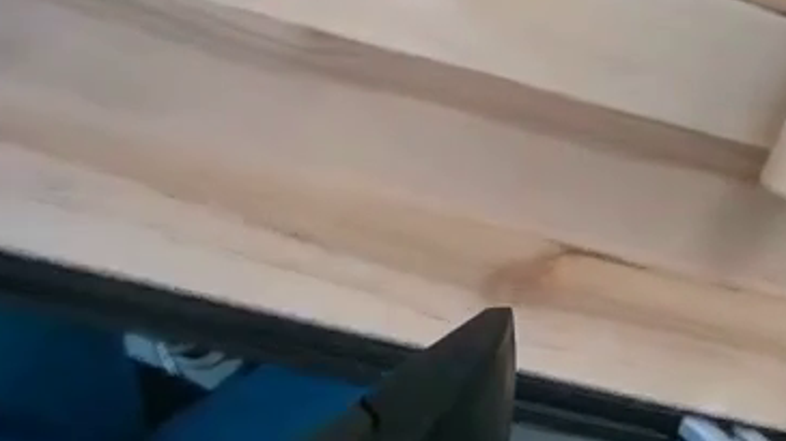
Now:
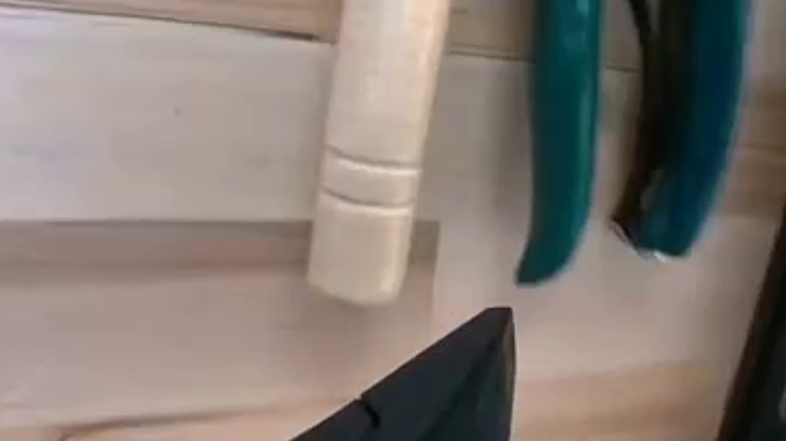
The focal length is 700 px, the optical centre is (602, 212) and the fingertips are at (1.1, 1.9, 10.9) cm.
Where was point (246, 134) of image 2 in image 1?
[741, 78]
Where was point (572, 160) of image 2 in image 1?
out of view
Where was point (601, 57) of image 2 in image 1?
out of view
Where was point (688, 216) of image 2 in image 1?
out of view
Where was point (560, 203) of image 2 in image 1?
out of view
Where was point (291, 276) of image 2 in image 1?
[732, 183]
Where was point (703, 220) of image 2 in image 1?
out of view
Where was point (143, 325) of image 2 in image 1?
[632, 190]
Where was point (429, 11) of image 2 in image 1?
out of view
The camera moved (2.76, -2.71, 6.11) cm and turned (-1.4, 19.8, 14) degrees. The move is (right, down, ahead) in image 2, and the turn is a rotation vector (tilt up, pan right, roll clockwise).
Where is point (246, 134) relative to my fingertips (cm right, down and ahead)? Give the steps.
Match in image 1: (741, 78)
Lens distortion: small
Without the rotation = (741, 78) rotated by (1.4, -19.8, -14) degrees = (460, 60)
Parallax in x = 460 - 246 = 214 px
Pixels from centre = 460 - 602 = -142 px
Depth = (focal length * move right - pixels from centre * move ahead) / parallax = (700 * 2.76 - (-142) * 6.11) / 214 = (1932 - (-867.62)) / 214 = 2799.62 / 214 = 13.1 cm
Right of the camera = (x - centre x) * depth / focal length = (246 - 602) * 13.1 / 700 = -6.7 cm
Down from the camera = (y - centre y) * depth / focal length = (134 - 212) * 13.1 / 700 = -1.5 cm
Offset = (right, down, depth) - fingertips = (-6.7, -1.5, 13.1) - (1.1, 1.9, 10.9) = (-7.8, -3.4, 2.2) cm
Is that point where the fingertips would close? no
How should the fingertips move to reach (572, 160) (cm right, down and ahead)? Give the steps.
Match in image 1: out of view, so can't triangulate
Depth by eye ~ 14.1 cm
Right of the camera = (x - centre x) * depth / focal length = (572 - 602) * 14.1 / 700 = -0.6 cm
Down from the camera = (y - centre y) * depth / focal length = (160 - 212) * 14.1 / 700 = -1.0 cm
Offset = (right, down, depth) - fingertips = (-0.6, -1.0, 14.1) - (1.1, 1.9, 10.9) = (-1.7, -2.9, 3.2) cm
Is that point where the fingertips would close? no
